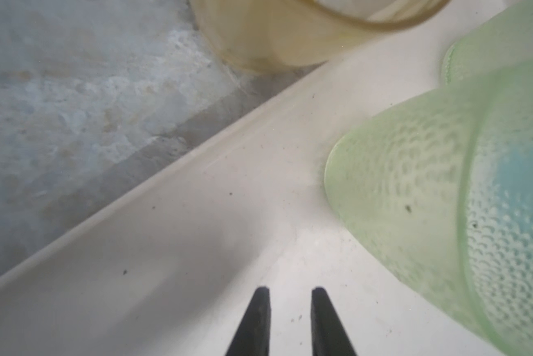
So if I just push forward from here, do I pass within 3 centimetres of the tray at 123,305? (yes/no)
No
